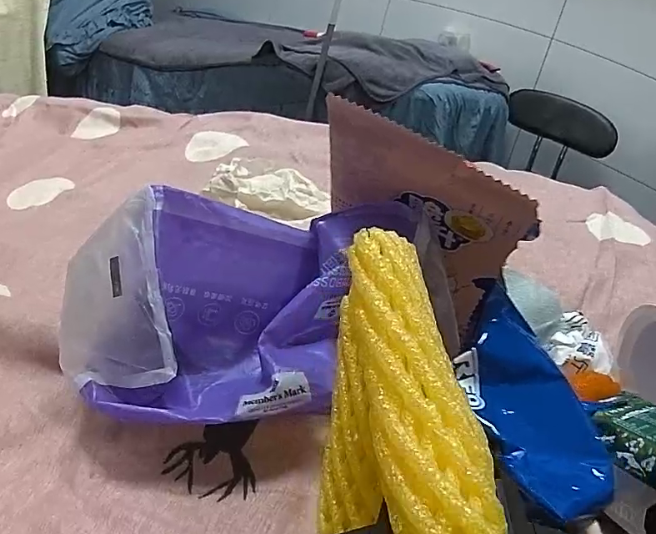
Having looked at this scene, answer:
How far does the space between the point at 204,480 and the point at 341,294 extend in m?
0.087

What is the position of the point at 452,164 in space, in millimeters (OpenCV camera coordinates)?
(42, -37, 177)

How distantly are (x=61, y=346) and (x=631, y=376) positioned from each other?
0.287 metres

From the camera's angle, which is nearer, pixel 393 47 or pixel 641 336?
pixel 641 336

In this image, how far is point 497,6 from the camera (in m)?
1.382

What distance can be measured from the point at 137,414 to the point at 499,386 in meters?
0.130

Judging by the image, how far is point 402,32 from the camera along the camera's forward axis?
162.7 centimetres

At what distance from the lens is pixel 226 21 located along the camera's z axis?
80.53 inches

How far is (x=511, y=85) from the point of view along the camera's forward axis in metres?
1.424

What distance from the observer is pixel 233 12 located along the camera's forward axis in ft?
7.025

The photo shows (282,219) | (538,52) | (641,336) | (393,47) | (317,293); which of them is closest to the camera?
(317,293)

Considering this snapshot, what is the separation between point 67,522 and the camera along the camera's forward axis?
5.89 inches

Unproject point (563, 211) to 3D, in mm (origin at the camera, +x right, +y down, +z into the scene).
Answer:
(206, -55, 423)

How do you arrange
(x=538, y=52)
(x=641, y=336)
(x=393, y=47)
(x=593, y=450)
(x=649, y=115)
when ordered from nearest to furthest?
(x=593, y=450) < (x=641, y=336) < (x=393, y=47) < (x=649, y=115) < (x=538, y=52)

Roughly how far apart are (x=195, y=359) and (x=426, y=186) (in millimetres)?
107

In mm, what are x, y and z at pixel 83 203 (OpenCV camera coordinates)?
(-212, -62, 405)

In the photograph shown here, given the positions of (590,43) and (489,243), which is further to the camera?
(590,43)

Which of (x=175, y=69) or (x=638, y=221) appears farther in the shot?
(x=175, y=69)

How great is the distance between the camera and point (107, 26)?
1.566 m

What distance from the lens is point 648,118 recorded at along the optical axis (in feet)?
3.849

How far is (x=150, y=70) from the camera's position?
1351mm

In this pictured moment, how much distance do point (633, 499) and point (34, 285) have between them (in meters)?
0.343

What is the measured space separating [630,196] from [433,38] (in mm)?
805
